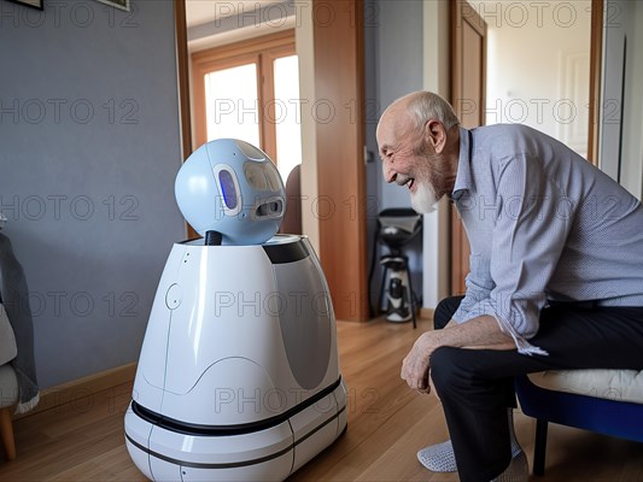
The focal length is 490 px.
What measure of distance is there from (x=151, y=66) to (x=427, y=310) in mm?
2061

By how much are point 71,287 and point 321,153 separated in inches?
66.3

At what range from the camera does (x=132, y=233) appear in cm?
208

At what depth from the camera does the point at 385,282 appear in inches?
125

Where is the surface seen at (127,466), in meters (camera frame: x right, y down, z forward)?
(-0.57, 0.67, 1.46)

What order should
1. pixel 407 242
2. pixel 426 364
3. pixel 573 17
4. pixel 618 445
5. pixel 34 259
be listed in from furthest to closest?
1. pixel 573 17
2. pixel 407 242
3. pixel 34 259
4. pixel 618 445
5. pixel 426 364

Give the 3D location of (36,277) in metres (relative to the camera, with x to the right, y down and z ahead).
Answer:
(-1.04, 0.13, 1.80)

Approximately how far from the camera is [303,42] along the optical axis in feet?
10.1

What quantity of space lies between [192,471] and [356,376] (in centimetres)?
103

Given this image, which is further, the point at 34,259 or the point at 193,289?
the point at 34,259

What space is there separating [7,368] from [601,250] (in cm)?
162

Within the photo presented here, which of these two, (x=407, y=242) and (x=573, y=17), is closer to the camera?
(x=407, y=242)

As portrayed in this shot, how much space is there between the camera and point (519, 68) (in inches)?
190

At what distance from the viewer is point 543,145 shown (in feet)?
3.65

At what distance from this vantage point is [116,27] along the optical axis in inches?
78.6

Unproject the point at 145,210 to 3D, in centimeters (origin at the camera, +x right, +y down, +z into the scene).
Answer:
(-76, -13, 212)

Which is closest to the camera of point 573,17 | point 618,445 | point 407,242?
point 618,445

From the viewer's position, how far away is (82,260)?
1936 millimetres

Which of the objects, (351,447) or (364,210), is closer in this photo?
(351,447)

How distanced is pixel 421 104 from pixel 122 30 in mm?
1439

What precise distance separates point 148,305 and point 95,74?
38.5 inches

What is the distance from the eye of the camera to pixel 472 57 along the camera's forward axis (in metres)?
3.30

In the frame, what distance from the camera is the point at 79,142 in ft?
6.24
